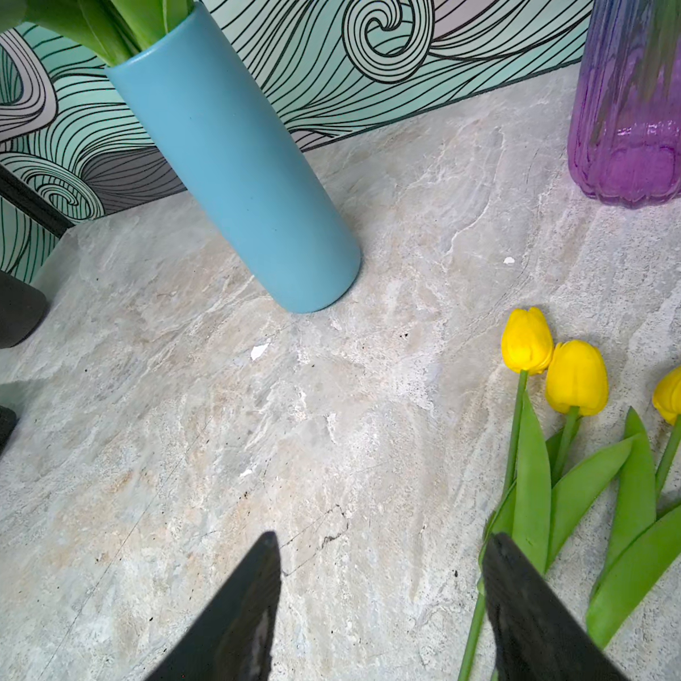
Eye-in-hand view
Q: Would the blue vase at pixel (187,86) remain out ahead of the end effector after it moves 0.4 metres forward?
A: No
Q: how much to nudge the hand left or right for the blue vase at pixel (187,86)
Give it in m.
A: Left: 0.117 metres
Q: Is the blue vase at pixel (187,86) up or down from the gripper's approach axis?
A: Up
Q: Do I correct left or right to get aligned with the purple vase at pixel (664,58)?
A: Right
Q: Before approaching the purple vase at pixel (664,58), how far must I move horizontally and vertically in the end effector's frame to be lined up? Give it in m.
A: Right: 0.174 metres, up: 0.127 metres
